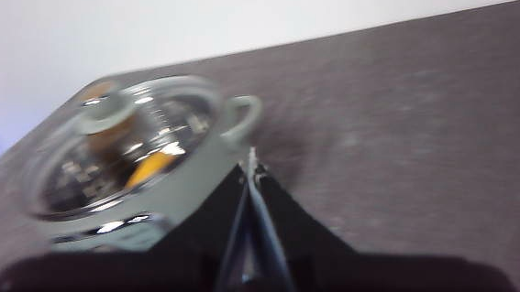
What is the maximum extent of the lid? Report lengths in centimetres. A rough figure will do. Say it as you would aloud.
twenty-four centimetres
